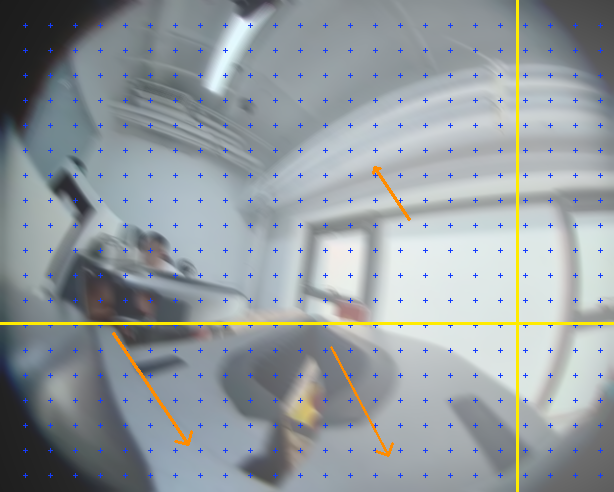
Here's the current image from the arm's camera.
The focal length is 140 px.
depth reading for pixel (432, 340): 2.5 ft
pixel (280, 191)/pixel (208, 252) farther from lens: pixel (208, 252)
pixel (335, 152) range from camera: 3.3 ft
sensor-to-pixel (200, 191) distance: 6.4 ft
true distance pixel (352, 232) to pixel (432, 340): 4.0 ft
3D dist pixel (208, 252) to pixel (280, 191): 5.0 ft
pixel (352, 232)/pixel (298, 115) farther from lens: pixel (298, 115)
